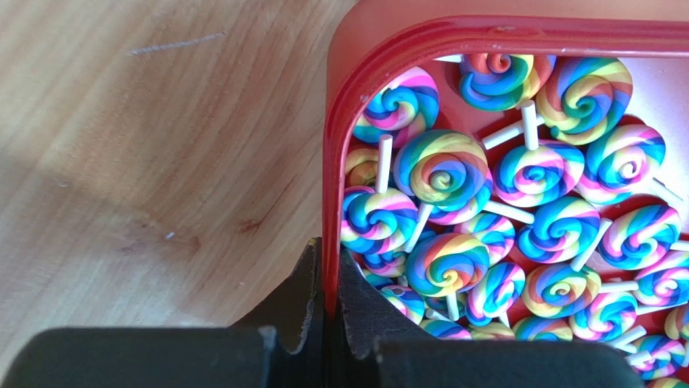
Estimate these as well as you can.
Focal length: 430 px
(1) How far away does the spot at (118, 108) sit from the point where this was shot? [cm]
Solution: ~9.4 cm.
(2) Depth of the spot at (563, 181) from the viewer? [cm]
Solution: ~14.4 cm.
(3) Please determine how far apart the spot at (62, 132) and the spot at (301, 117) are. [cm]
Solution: ~6.4 cm.
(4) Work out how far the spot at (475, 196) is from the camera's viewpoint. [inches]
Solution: ~5.5 in.
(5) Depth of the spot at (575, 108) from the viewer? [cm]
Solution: ~13.3 cm.
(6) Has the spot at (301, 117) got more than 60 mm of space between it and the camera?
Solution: Yes.
